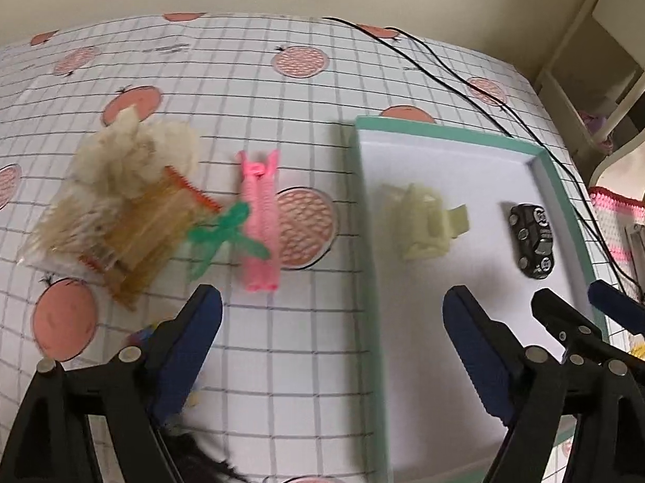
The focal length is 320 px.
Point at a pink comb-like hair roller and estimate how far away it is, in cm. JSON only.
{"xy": [260, 274], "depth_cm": 19.3}
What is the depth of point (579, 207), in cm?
31.3
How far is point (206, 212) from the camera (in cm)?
21.7
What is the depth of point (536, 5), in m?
0.395
